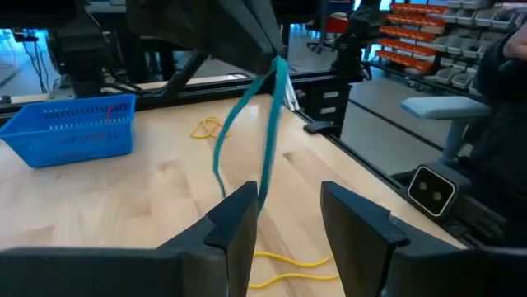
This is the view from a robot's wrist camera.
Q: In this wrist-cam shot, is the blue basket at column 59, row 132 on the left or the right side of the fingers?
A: left
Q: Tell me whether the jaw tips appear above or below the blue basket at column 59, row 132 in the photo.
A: below
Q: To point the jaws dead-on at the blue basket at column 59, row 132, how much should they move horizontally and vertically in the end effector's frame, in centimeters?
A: 27.3 cm to the left and 3.7 cm down
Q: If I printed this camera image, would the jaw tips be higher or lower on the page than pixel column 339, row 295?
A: higher
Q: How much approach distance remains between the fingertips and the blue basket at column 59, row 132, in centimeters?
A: 22.6 cm
